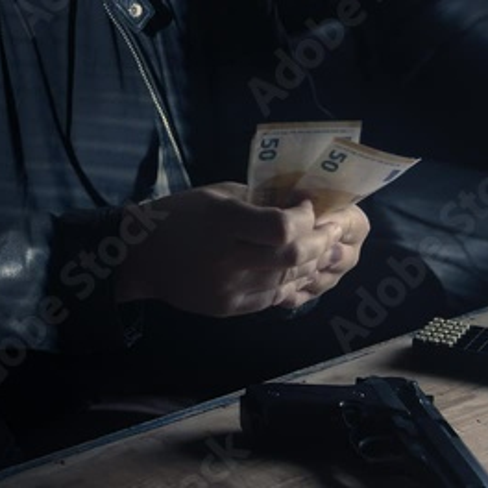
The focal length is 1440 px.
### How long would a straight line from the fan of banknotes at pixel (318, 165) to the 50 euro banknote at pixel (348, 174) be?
2.6cm

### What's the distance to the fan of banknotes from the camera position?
105.5cm

